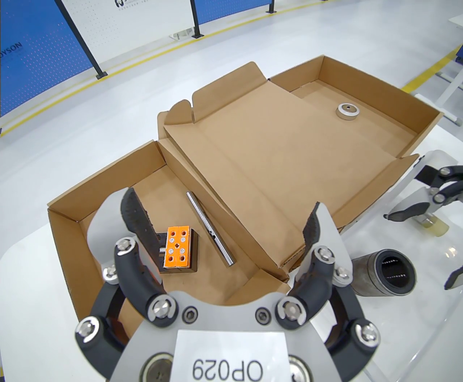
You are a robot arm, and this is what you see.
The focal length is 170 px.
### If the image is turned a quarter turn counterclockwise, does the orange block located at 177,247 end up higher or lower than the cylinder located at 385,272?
lower

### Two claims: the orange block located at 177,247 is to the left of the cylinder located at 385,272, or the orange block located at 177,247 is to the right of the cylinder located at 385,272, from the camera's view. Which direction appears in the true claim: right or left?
left

